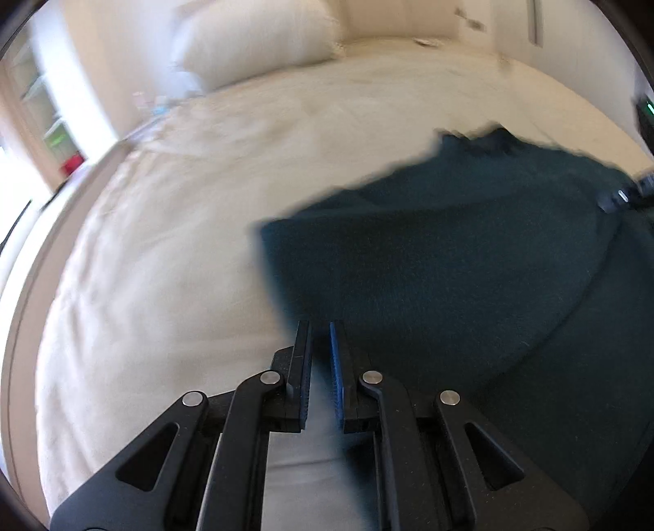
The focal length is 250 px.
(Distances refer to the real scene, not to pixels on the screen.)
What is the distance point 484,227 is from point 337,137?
219mm

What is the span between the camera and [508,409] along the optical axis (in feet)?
0.295

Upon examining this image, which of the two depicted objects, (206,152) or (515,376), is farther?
(206,152)

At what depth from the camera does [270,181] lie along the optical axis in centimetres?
26.1

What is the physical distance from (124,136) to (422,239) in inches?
70.56

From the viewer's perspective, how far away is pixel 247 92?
0.595 meters

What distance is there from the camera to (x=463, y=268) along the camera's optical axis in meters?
0.149

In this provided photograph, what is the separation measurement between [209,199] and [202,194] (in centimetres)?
1.9

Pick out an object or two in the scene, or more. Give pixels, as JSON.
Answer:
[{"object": "white pillow", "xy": [253, 41]}]

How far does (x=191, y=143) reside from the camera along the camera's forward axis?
412 mm

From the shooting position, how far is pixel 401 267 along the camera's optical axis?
0.513ft

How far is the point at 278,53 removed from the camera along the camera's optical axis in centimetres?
64.5

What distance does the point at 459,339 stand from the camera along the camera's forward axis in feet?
0.397

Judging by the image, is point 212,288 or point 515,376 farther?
point 212,288

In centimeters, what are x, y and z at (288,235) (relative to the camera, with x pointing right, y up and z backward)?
(-2.5, 2.1, -18.8)

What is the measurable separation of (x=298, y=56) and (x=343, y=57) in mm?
201

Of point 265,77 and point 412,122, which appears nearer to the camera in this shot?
point 412,122

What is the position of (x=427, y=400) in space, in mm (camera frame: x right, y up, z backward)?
(34, -44, -66)
